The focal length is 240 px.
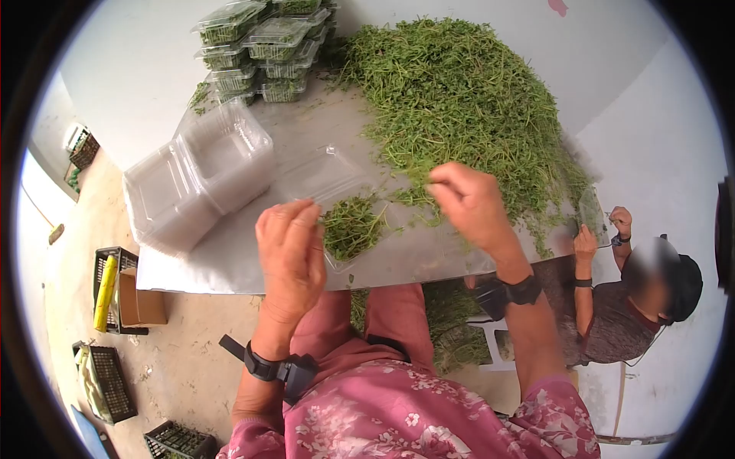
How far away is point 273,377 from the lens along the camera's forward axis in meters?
0.246

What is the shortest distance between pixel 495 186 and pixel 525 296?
14.6 cm

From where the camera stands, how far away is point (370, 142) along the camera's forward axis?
1.531 feet

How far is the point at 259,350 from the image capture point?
241 mm

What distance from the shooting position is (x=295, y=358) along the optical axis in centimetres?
26.1

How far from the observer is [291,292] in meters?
0.226

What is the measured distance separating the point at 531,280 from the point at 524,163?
0.382 meters

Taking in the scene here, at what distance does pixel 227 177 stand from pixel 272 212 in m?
0.092

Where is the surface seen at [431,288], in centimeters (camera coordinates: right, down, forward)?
(26.5, 24.8, 109.0)

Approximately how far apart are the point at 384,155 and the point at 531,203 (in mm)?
404

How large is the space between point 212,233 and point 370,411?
355mm

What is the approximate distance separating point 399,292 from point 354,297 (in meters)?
0.629

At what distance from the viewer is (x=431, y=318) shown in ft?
3.570

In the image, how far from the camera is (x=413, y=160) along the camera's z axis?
0.448 meters

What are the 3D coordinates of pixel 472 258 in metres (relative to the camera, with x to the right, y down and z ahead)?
(0.179, 0.042, 0.414)

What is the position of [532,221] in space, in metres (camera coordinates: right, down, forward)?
(0.394, -0.039, 0.498)

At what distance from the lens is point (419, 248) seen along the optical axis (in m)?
0.400

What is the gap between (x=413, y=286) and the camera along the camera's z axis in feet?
1.727
